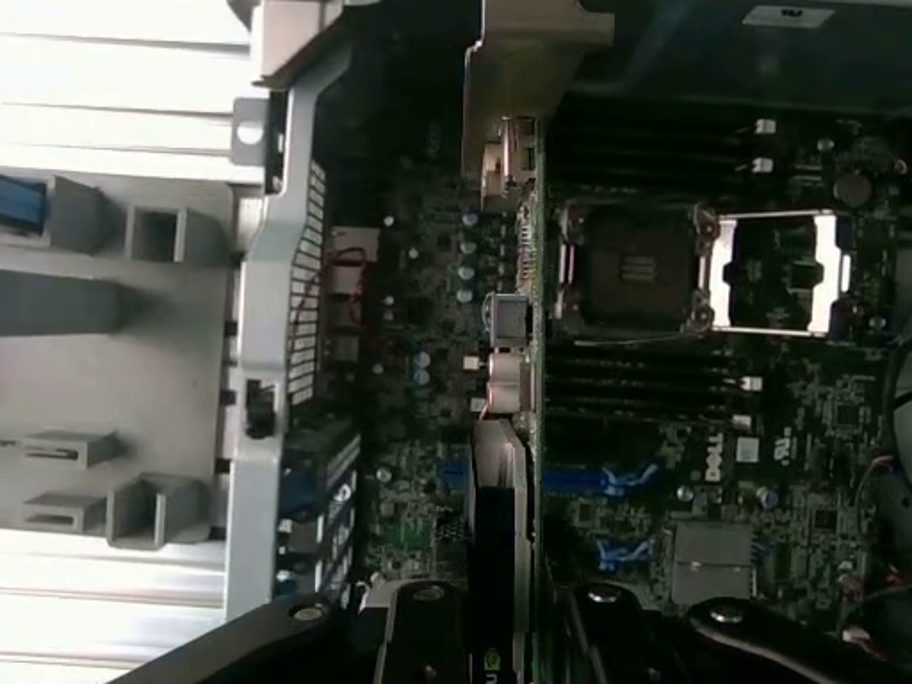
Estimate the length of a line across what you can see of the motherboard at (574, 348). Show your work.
True size ≈ 28.3 cm
Edge pixels: (366, 328), (880, 379)
Size in the image = √((880 − 366)² + (379 − 328)²) = 517 px
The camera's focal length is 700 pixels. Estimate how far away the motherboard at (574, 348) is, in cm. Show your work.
Depth = focal length × true size ÷ size in the image = 700 × 28.3 ÷ 517 = 38.3 cm
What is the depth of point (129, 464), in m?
0.399
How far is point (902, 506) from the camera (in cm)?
39.0
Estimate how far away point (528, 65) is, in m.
0.126
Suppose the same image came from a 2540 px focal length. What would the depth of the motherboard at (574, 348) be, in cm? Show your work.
Depth = focal length × true size ÷ size in the image = 2540 × 28.3 ÷ 517 = 139.0 cm
